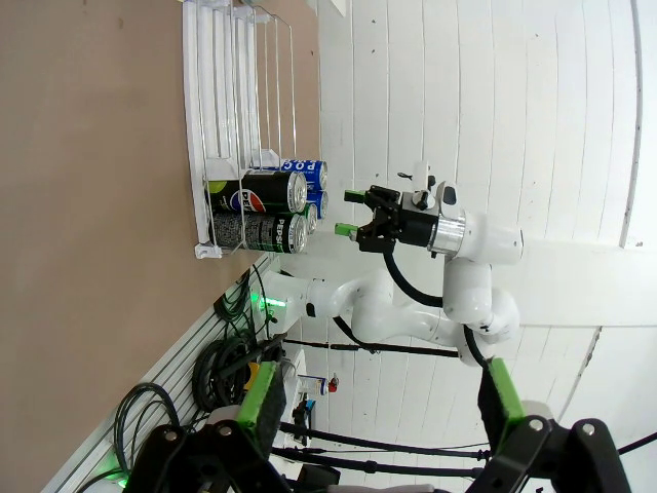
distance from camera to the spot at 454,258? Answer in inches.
~26.2 inches.
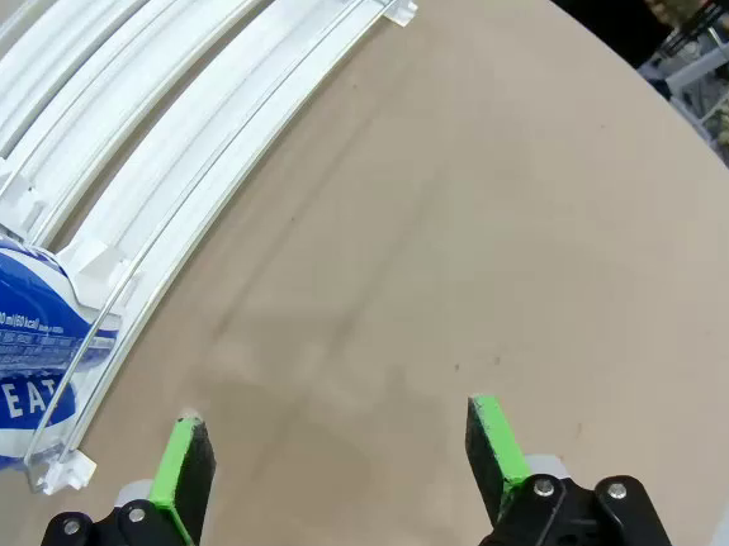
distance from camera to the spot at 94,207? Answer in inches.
~9.1 inches.
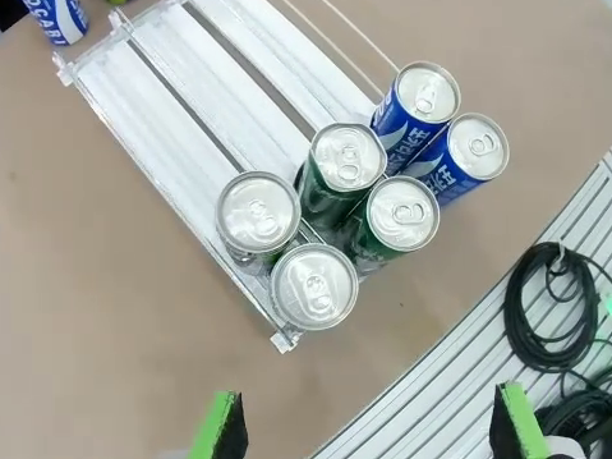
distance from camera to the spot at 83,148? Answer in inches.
~16.9 inches.
